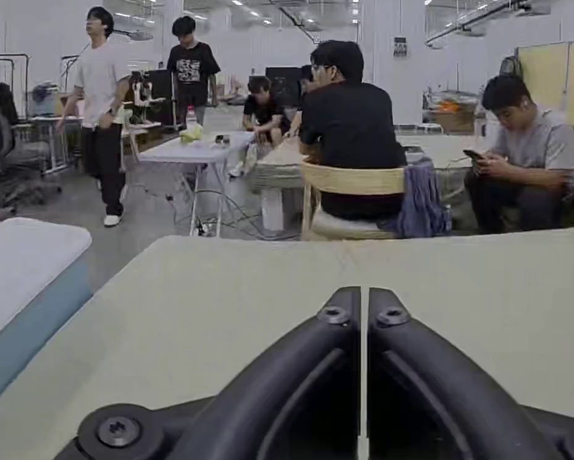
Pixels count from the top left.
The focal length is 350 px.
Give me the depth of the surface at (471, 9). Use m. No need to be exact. About 6.2 meters.
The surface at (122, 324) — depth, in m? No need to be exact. About 0.8 meters.
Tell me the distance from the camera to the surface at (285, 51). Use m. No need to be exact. About 7.1 meters.
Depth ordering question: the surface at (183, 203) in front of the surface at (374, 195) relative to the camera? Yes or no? No.
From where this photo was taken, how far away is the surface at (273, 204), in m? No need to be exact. About 2.4 meters.
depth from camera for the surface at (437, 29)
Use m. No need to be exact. About 6.6 meters.
